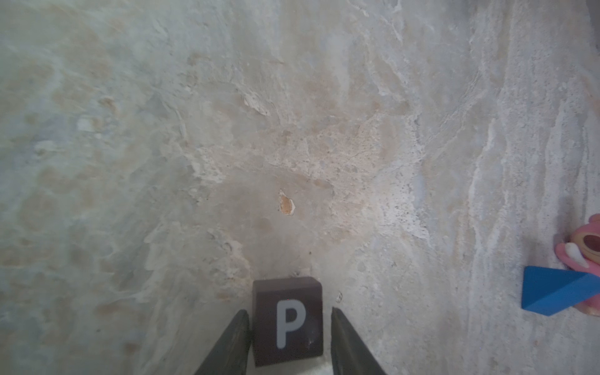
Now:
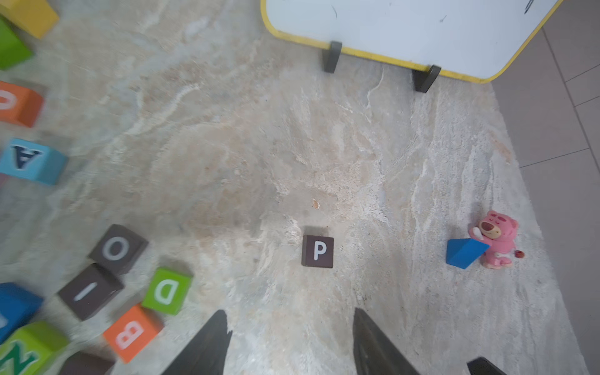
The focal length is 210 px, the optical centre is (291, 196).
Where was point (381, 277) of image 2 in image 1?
[415, 349]
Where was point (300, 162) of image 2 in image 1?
[254, 110]
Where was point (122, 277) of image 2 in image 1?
out of view
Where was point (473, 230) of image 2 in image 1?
[567, 247]
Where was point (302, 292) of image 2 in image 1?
out of view
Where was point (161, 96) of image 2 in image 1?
out of view
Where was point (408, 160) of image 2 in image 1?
[464, 119]
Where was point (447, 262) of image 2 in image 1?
[524, 306]
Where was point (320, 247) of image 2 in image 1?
[290, 315]
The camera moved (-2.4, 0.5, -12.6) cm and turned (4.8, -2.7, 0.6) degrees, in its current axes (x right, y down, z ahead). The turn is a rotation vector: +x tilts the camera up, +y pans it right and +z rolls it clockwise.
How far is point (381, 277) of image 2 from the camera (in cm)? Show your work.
In image 1: (415, 349)
Lens distortion: small, but non-square pixels can throw off triangulation
Estimated depth ~ 23.2 cm
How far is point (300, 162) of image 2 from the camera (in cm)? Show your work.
In image 1: (254, 110)
Lens distortion: small
Corrected for the turn = (254, 110) rotated by (-4.8, 2.7, -0.6) degrees = (264, 131)
Disparity in x = 264 - 300 = -36 px
Pixels from centre = 264 - 291 = -27 px
Depth = (focal length * move right - pixels from centre * move ahead) / disparity = (210 * (-2.4) - (-27) * (-12.6)) / (-36) = (-504 - 340.2) / (-36) = -844.2 / (-36) = 23.5 cm
